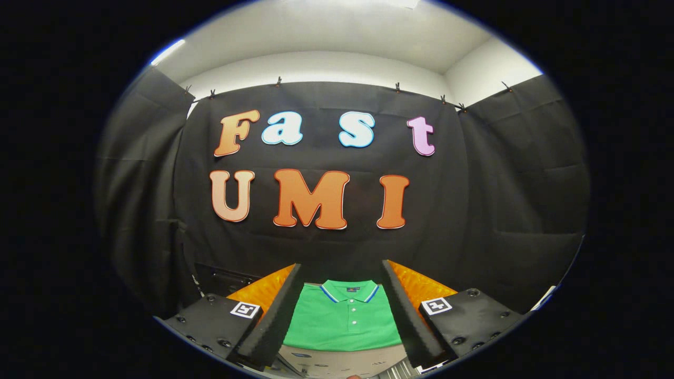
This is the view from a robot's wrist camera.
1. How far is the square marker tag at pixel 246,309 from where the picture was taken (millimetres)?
58 millimetres
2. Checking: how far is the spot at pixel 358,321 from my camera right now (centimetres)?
29.4 centimetres
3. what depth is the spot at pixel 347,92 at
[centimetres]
93.0 centimetres
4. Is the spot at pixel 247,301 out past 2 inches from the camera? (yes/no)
Yes
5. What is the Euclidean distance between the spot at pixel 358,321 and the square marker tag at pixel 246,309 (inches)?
14.4 inches
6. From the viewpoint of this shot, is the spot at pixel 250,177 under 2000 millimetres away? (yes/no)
Yes
